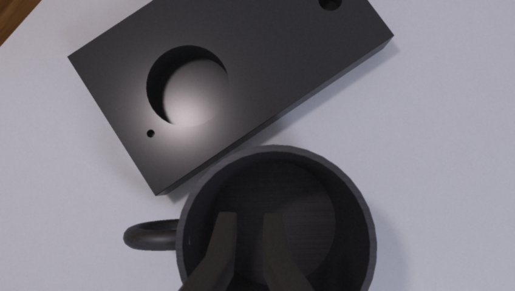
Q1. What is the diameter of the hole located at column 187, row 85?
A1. 0.053 m

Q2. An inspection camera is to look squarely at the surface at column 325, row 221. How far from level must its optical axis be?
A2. 90°

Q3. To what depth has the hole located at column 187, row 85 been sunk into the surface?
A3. 0.023 m

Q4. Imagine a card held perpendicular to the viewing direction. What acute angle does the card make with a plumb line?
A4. 84°

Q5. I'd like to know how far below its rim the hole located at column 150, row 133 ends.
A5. 0.007 m

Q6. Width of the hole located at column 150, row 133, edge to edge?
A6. 0.005 m

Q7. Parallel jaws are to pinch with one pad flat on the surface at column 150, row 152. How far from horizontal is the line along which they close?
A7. 90°

